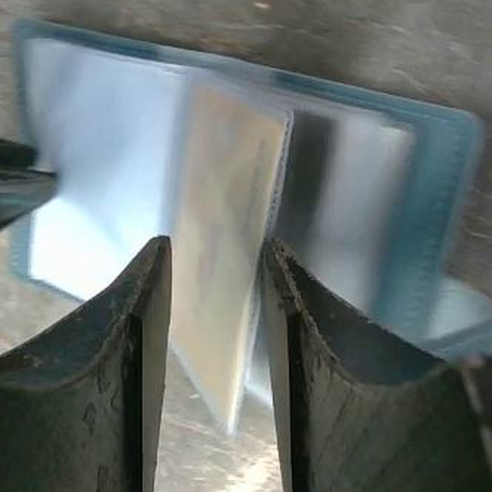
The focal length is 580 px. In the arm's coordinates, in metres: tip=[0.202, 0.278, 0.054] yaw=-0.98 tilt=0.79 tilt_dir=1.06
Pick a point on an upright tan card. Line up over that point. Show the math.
Upright tan card: at (228, 225)
Where the gripper would land: (232, 239)
Error right in the picture ≈ -0.001 m
Error up in the picture ≈ 0.003 m
Picture right, in the arm's axes = (cos(yaw), sin(yaw)) = (cos(-0.98), sin(-0.98)) = (0.557, -0.830)
Picture up, in the arm's axes = (-sin(yaw), cos(yaw)) = (0.830, 0.557)
Move = error right * picture right + error up * picture up = -0.001 * (0.557, -0.830) + 0.003 * (0.830, 0.557) = (0.002, 0.003) m
New position = tip + move = (0.202, 0.278) + (0.002, 0.003) = (0.204, 0.281) m
Length of the move = sqrt(0.002^2 + 0.003^2) = 0.004 m
Already lined up (within 0.02 m)? 0.004 < 0.02, so yes
